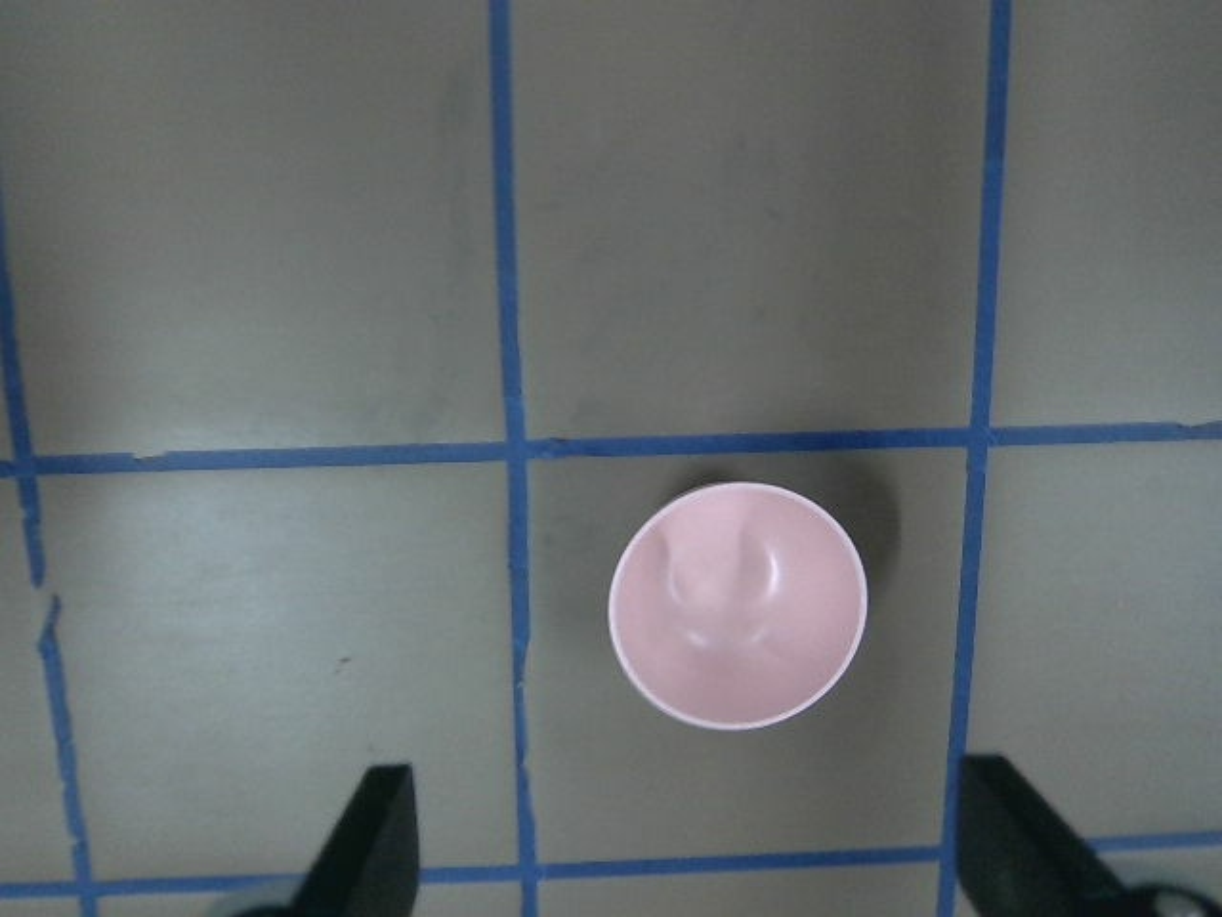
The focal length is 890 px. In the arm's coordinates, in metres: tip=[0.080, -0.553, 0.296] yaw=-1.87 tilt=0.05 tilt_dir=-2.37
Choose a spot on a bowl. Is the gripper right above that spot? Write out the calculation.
Bowl: at (736, 610)
Where the gripper would land: (619, 503)
Error right in the image ≈ 0.060 m
Error up in the image ≈ -0.059 m
Image right, in the arm's axes = (cos(yaw), sin(yaw)) = (cos(-1.87), sin(-1.87)) = (-0.295, -0.956)
Image up, in the arm's axes = (-sin(yaw), cos(yaw)) = (0.956, -0.295)
Move = error right * image right + error up * image up = 0.060 * (-0.295, -0.956) + (-0.059) * (0.956, -0.295) = (-0.074, -0.040) m
Target = tip + move = (0.080, -0.553) + (-0.074, -0.040) = (0.006, -0.593) m
Length of the move = sqrt((-0.074)^2 + (-0.040)^2) = 0.084 m
Lined up (within 0.02 m)? 0.084 >= 0.02, so no
